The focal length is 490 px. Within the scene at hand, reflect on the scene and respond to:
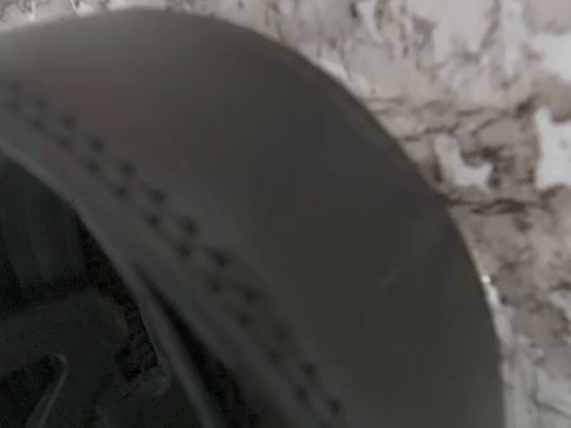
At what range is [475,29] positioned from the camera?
6.4 centimetres

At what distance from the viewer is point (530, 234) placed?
66mm

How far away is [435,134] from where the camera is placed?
0.071 m

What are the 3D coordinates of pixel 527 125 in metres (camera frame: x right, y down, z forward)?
(0.031, -0.010, 0.063)

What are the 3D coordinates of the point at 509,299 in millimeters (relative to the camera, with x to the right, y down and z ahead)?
(34, 12, 71)

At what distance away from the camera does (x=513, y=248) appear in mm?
68

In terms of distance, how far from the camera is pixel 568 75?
0.058m

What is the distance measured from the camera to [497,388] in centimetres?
7.3

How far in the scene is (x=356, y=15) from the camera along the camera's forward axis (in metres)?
0.074

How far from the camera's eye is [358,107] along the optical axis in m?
0.077

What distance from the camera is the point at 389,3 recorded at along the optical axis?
0.230 ft
